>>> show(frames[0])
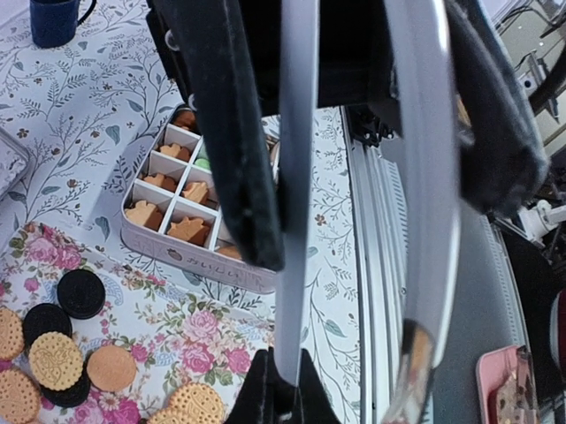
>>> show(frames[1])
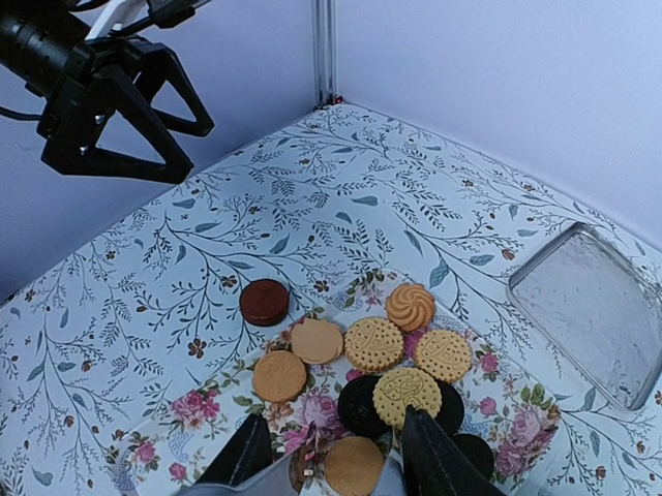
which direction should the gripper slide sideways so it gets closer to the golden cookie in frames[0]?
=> left
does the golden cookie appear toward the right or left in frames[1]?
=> right
